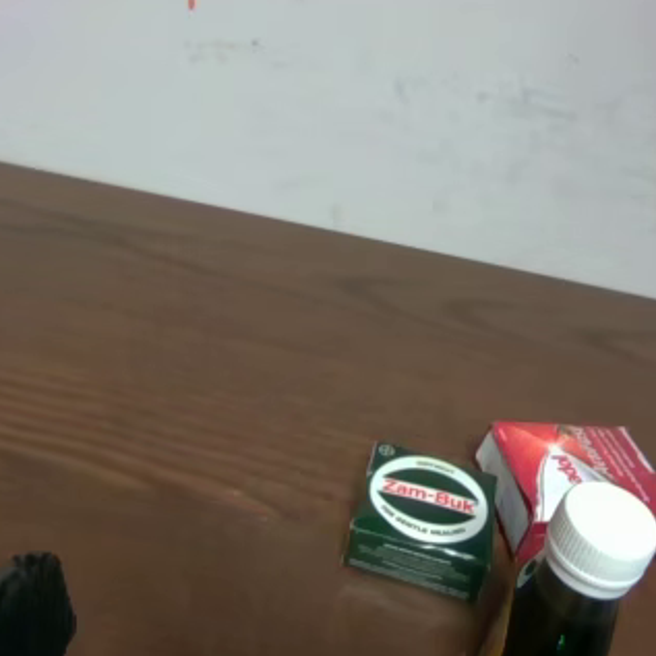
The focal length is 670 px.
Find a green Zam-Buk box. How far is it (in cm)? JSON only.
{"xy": [423, 518], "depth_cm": 29.8}
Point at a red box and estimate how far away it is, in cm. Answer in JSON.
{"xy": [539, 456], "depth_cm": 33.5}
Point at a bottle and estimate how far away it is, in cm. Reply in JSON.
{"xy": [543, 652], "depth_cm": 20.4}
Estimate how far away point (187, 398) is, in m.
0.38
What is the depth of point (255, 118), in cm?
56.1
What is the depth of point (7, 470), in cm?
31.1
